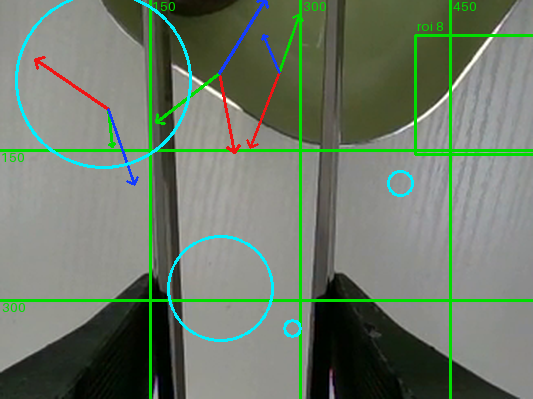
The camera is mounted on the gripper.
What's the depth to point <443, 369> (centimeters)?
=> 9.2 centimetres
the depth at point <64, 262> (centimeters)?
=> 28.8 centimetres
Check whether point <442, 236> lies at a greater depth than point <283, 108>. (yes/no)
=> yes
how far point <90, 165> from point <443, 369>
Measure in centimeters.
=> 21.0 centimetres
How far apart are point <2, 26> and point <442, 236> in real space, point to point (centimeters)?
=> 20.2 centimetres
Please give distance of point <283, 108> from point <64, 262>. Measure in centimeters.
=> 12.6 centimetres
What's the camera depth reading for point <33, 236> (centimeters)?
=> 28.4 centimetres
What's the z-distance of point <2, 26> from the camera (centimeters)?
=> 25.5 centimetres
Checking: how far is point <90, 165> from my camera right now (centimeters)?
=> 27.2 centimetres
